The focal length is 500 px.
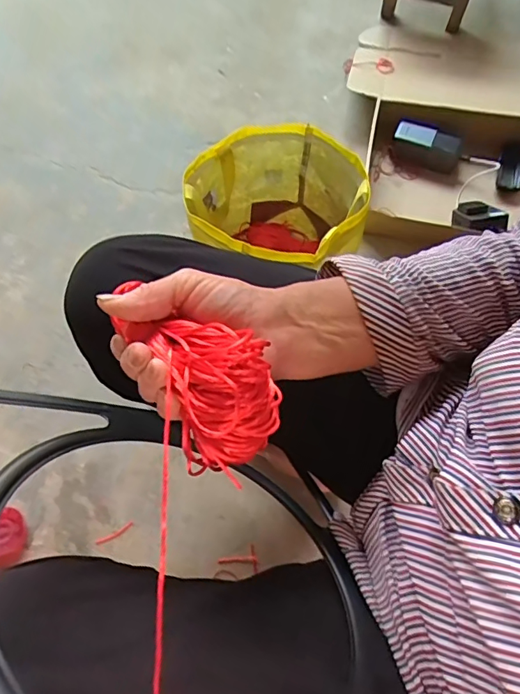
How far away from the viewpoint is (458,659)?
280mm

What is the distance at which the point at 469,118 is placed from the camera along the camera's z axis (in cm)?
91.2

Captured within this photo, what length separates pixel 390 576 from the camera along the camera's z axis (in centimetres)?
34.8

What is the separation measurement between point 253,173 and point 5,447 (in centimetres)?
57.7

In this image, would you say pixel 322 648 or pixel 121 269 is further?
pixel 121 269

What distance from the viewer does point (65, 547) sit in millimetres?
733

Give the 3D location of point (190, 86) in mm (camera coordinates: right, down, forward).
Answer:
(-142, -534, 1023)

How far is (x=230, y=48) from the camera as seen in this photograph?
1.10 meters

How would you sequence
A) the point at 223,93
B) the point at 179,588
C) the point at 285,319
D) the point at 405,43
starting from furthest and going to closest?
the point at 223,93 > the point at 405,43 > the point at 179,588 > the point at 285,319

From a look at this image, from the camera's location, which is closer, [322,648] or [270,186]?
[322,648]

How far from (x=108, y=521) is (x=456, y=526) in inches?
23.31

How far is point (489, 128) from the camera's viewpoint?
94.1 cm

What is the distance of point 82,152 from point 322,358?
0.89m

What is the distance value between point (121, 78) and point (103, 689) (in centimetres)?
113.0

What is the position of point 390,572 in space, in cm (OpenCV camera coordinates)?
(9.1, 15.7, 34.7)

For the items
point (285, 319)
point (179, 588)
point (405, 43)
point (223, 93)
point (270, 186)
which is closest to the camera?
point (285, 319)

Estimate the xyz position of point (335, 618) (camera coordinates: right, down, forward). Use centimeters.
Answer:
(5.5, 19.7, 36.2)

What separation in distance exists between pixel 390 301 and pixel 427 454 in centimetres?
10.7

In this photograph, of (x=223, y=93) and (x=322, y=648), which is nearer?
(x=322, y=648)

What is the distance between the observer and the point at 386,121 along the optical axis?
0.98 metres

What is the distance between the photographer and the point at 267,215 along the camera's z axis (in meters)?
0.88

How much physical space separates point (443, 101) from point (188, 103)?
0.50 metres

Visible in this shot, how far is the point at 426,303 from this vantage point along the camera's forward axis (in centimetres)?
34.5
